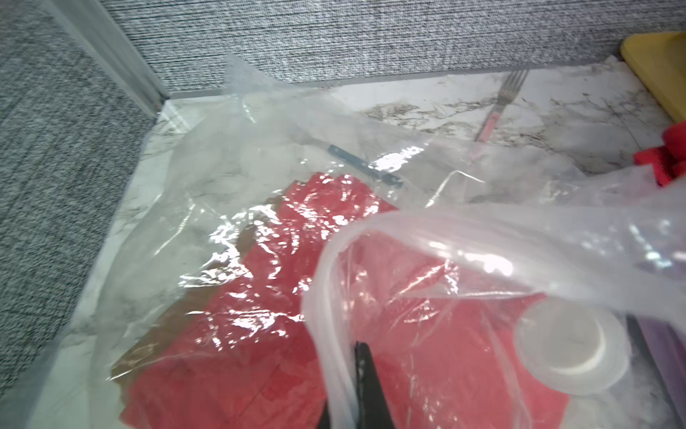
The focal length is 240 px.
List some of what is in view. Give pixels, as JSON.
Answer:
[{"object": "vacuum bag", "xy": [482, 230]}]

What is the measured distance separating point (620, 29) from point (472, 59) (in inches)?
8.83

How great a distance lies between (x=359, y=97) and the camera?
1.262 feet

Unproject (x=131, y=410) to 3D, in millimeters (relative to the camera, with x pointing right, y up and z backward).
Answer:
(-146, -120, -160)

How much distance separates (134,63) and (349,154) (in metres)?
0.381

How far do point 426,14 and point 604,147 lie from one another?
0.305 meters

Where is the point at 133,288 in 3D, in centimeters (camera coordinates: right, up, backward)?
(-24.8, -7.5, -27.2)

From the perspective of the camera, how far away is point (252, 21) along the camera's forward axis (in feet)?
1.201

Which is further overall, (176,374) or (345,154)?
(345,154)

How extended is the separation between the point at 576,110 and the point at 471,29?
195 mm

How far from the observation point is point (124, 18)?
35.5 centimetres

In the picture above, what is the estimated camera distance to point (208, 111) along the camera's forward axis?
38.9cm

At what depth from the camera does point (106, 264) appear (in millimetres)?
286

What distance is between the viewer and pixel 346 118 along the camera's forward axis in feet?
1.195

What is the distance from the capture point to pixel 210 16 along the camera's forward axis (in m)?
0.360

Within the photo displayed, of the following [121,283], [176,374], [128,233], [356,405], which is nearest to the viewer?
[356,405]

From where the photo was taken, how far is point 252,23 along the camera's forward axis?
0.368m

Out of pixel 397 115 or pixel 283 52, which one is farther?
pixel 283 52
